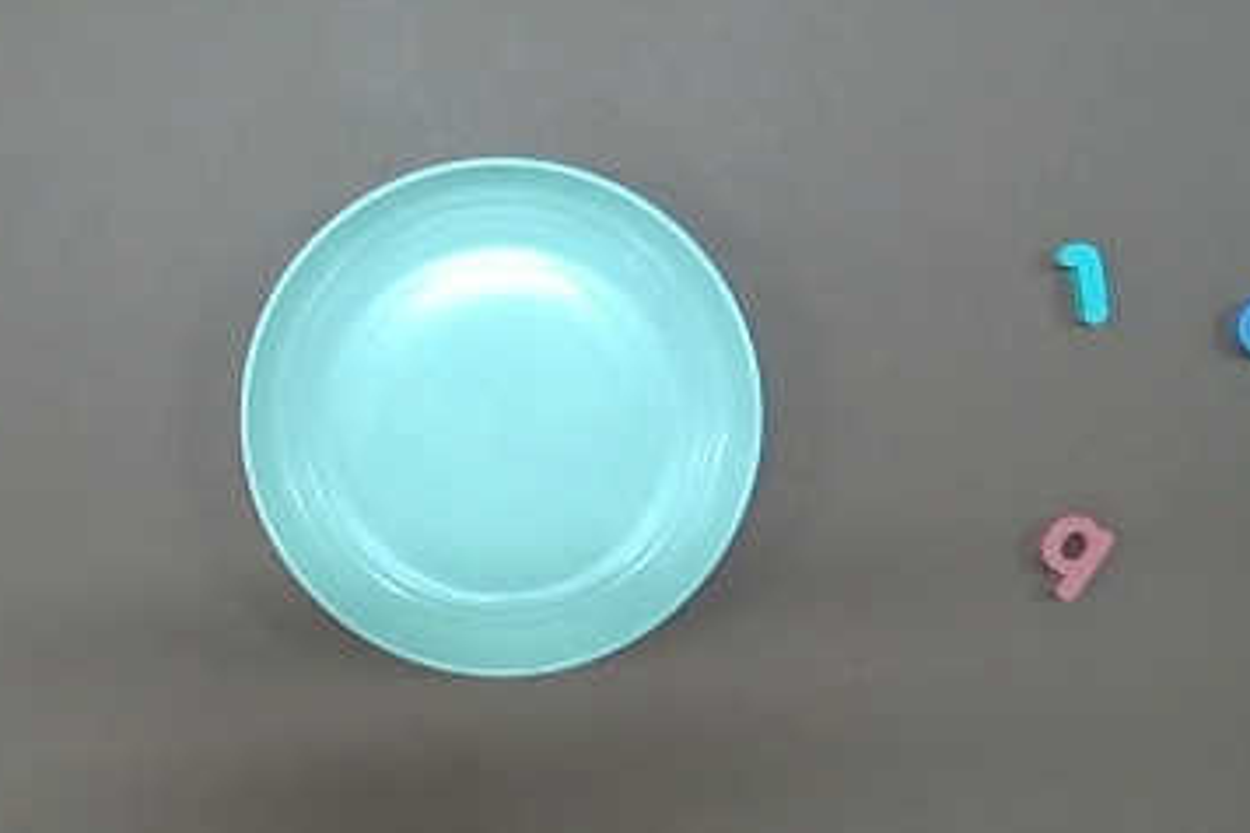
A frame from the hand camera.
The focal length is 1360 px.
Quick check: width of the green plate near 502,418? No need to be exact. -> 8 in
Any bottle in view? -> No
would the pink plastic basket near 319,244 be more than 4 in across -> I can't find the pink plastic basket in this picture.
